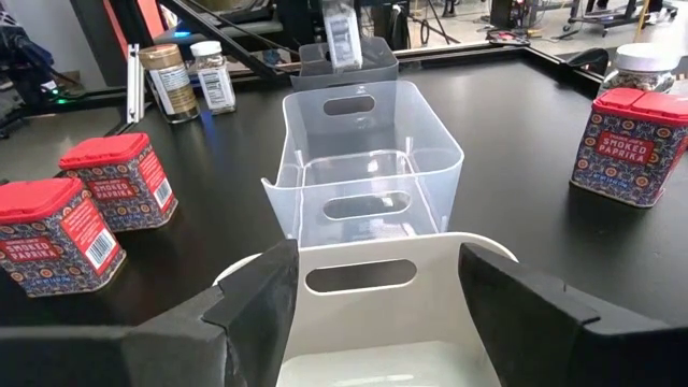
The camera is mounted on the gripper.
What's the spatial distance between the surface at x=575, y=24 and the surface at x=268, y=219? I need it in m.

4.651 m

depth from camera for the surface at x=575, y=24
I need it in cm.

376.4 cm

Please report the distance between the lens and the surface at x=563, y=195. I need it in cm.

32.6 cm

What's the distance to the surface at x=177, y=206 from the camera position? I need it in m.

0.373 m

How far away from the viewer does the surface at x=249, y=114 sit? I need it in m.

0.590 m

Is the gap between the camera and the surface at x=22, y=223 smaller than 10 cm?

no

